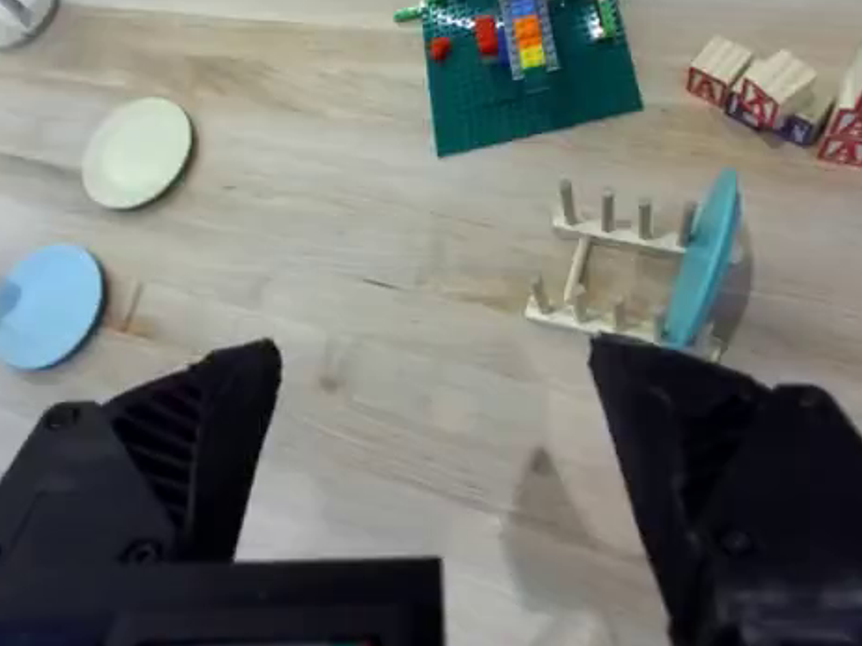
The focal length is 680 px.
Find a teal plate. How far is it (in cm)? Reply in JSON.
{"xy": [704, 257], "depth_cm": 36.6}
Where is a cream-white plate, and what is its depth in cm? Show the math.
Pixel: (140, 153)
Edge pixels: (110, 210), (165, 100)
Span in the image = sqrt((165 - 110)**2 + (210 - 100)**2) = 123 px
Physical span ~ 11.6 cm
Distance = focal length * physical span / span in the image = 680 * 11.6 / 123 = 64.1 cm
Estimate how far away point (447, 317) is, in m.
0.50
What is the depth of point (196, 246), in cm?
58.0
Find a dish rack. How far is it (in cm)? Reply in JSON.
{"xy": [609, 257], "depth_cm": 47.7}
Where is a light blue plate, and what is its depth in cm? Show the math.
Pixel: (49, 304)
Edge pixels: (34, 369), (65, 245)
Span in the image = sqrt((65 - 34)**2 + (369 - 245)**2) = 128 px
Physical span ~ 11.5 cm
Distance = focal length * physical span / span in the image = 680 * 11.5 / 128 = 61.1 cm
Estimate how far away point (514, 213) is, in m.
0.51
